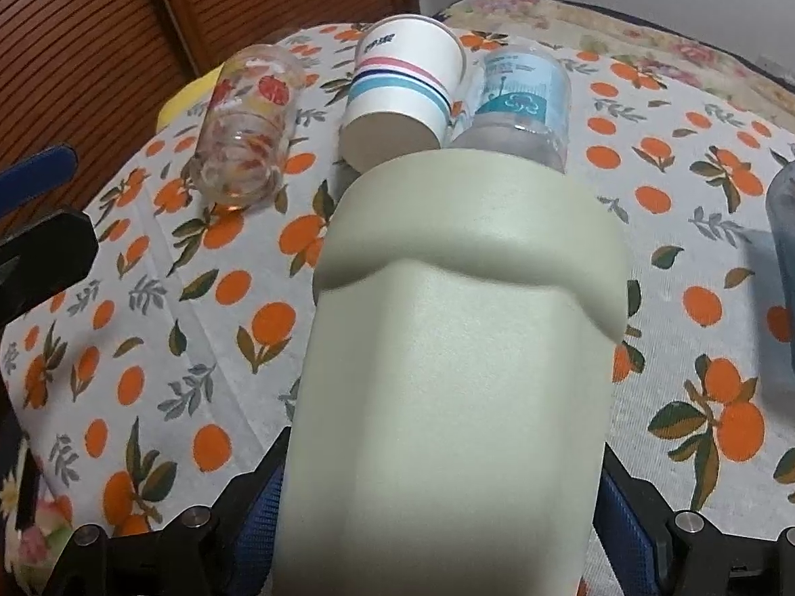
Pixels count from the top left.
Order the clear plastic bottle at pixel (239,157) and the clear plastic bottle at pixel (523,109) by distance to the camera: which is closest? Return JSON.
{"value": "clear plastic bottle at pixel (523,109)"}
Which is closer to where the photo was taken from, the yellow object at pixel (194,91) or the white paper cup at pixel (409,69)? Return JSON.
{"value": "white paper cup"}
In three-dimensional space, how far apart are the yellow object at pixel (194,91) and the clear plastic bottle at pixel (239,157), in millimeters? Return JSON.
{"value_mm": 452}
